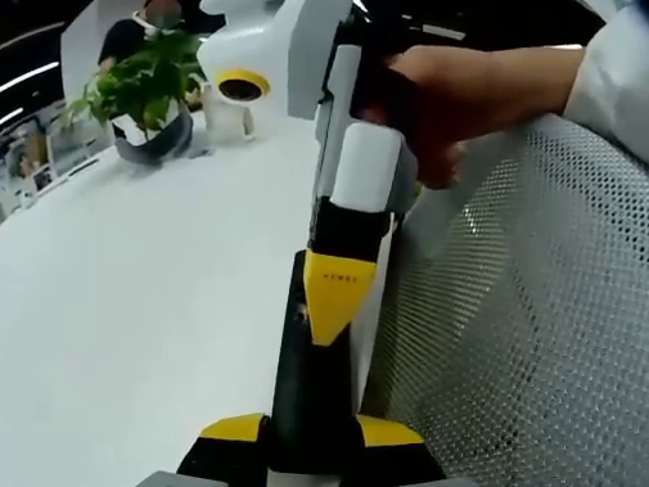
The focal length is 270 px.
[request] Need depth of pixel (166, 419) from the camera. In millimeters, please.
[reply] about 109 millimeters
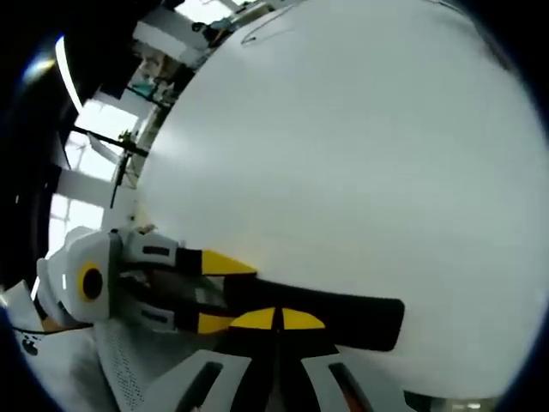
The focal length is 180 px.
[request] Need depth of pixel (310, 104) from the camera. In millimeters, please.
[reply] about 177 millimeters
